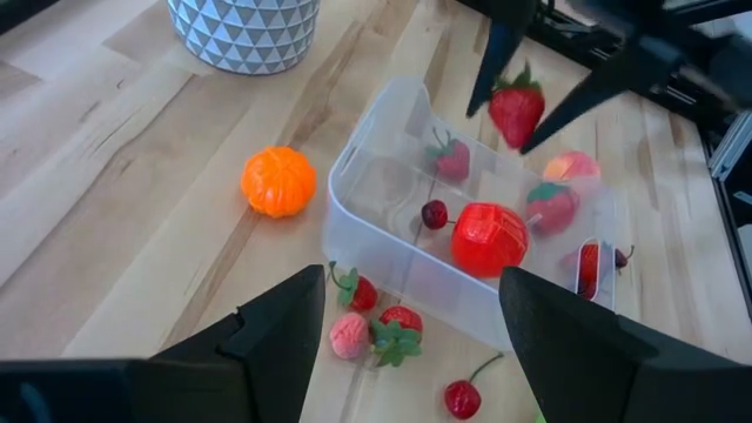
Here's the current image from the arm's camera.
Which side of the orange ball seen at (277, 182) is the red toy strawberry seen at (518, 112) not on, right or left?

Left.

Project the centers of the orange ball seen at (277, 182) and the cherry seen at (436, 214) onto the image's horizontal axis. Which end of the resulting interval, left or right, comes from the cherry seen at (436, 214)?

Right.

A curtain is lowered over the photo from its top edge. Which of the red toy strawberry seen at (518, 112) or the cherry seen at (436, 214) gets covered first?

The red toy strawberry.

